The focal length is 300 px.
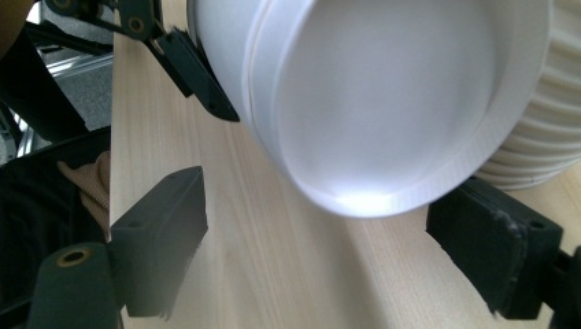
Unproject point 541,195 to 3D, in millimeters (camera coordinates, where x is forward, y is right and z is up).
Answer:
(164, 141, -17)

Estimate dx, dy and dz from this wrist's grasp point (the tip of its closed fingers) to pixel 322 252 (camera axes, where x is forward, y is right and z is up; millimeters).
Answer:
(52, 9, -40)

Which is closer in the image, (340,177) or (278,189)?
(340,177)

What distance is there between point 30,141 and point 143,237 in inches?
48.33

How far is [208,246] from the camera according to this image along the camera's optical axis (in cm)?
17.1

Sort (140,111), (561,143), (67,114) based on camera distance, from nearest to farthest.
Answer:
(561,143), (140,111), (67,114)

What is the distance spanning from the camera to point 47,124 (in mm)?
408

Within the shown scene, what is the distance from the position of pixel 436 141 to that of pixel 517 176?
0.411 ft

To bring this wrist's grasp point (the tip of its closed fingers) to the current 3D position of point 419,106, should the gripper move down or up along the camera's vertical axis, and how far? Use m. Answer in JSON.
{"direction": "up", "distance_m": 0.019}

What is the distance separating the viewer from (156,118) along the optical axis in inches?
8.41

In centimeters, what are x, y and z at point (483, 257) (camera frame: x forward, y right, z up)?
(8.8, 5.8, -2.8)

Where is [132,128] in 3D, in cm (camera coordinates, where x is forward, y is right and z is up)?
(21.2, -11.3, 2.7)

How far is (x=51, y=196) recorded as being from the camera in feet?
0.920

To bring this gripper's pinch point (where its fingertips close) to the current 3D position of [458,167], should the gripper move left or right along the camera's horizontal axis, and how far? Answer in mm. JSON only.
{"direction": "right", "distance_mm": 26}

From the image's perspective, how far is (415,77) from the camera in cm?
5.3

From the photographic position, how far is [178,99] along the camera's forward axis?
0.719 feet

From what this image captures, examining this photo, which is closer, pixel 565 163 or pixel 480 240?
pixel 480 240

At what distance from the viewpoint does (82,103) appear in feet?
3.398

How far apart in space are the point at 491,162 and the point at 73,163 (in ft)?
1.349

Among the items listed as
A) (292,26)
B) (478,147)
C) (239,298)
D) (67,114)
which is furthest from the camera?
(67,114)

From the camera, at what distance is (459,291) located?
0.149 m

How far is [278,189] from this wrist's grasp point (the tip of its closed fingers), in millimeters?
72

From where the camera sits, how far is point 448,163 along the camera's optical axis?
62 millimetres

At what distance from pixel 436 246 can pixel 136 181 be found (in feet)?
0.608

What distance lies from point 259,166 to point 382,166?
135mm

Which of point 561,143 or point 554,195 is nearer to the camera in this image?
point 561,143

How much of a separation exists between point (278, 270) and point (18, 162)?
1.042 feet
